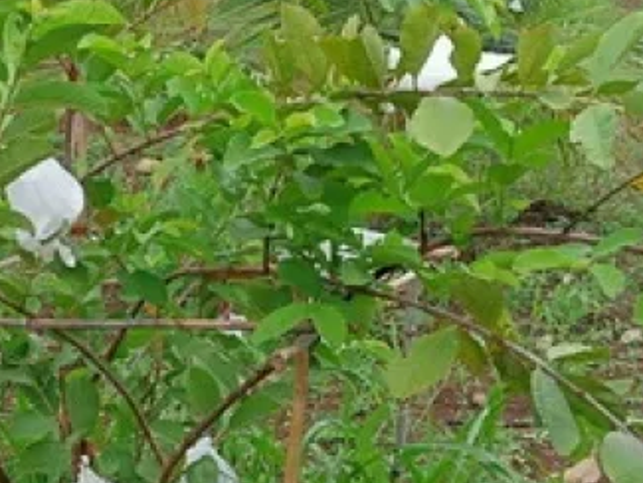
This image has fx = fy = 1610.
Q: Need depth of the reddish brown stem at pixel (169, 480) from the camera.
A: 2.57 meters
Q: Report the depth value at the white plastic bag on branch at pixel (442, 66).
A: 2.55 meters
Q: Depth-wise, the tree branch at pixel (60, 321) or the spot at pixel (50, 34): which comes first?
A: the spot at pixel (50, 34)
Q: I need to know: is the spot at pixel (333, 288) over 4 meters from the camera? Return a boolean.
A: false
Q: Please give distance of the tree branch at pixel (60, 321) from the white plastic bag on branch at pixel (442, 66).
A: 0.77 meters
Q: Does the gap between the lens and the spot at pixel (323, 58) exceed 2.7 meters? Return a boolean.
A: false
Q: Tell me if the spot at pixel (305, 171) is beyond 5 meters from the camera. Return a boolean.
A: false
